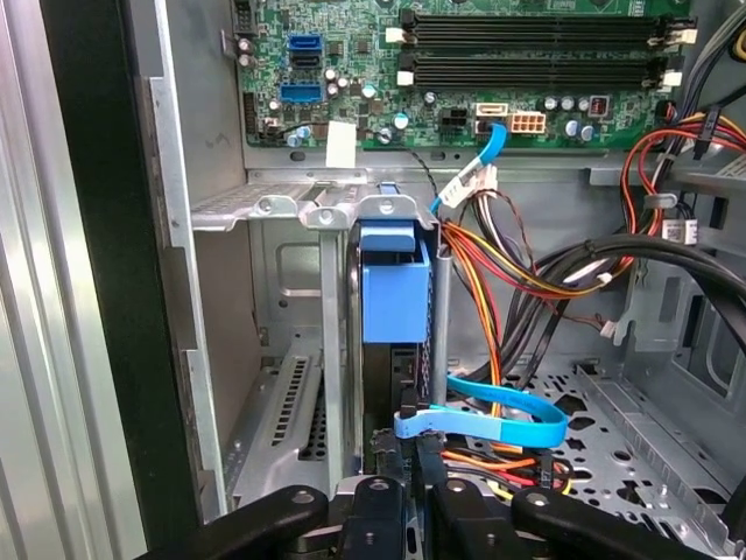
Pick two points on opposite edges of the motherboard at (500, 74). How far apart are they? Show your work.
True span ≈ 23.7 cm
Edge pixels: (239, 74), (680, 74)
Span in the image = 680 − 239 = 441 px
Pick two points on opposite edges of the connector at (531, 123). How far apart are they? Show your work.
True span ≈ 2.0 cm
Edge pixels: (509, 123), (546, 123)
Span in the image = 546 − 509 = 37 px
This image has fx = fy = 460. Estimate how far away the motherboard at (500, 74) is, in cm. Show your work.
Distance = focal length × true span / span in the image = 460 × 23.7 / 441 = 24.7 cm
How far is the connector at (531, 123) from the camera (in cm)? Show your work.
Distance = focal length × true span / span in the image = 460 × 2.0 / 37 = 24.9 cm
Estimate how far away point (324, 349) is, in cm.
15.8
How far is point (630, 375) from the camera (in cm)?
31.3
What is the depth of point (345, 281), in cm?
15.5
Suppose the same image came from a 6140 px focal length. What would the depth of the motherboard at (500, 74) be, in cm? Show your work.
Distance = focal length × true span / span in the image = 6140 × 23.7 / 441 = 330.0 cm
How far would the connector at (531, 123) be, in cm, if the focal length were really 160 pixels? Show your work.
Distance = focal length × true span / span in the image = 160 × 2.0 / 37 = 8.6 cm
